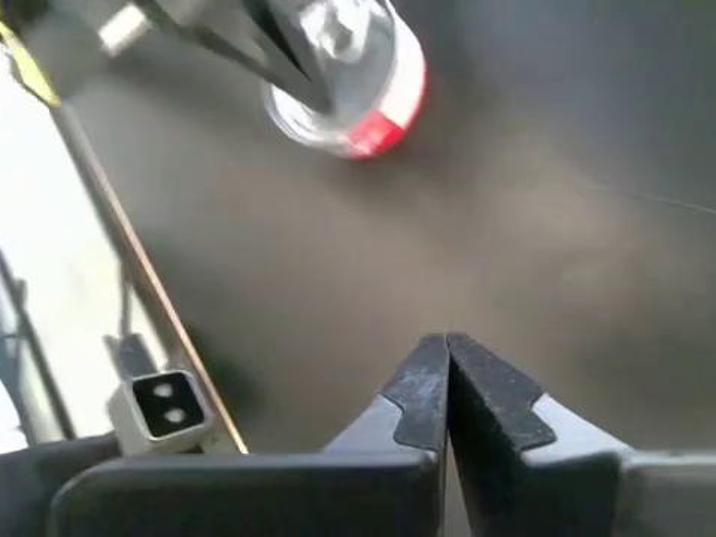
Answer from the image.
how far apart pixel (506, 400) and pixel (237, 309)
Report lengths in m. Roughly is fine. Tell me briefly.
Estimated: 0.28 m.
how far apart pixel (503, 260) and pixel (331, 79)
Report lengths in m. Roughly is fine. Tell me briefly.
Estimated: 0.13 m.
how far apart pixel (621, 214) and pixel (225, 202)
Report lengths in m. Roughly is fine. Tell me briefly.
Estimated: 0.25 m.
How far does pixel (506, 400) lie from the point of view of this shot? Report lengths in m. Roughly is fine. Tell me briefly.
Around 0.07 m.
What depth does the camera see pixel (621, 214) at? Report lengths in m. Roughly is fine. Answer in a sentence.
I'd say 0.21 m.
